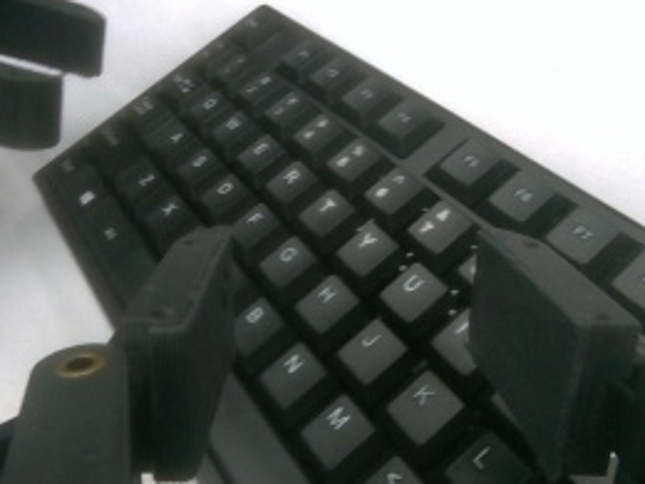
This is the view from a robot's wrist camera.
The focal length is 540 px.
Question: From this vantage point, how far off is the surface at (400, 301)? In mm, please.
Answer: 143 mm.

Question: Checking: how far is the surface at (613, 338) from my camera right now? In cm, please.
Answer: About 7.1 cm from the camera.

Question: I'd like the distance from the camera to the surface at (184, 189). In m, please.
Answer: 0.191 m or so.

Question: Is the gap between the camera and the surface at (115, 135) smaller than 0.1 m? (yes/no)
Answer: No

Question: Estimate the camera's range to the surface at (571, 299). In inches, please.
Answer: Around 3.0 in.

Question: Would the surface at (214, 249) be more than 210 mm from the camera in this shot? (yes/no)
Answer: No

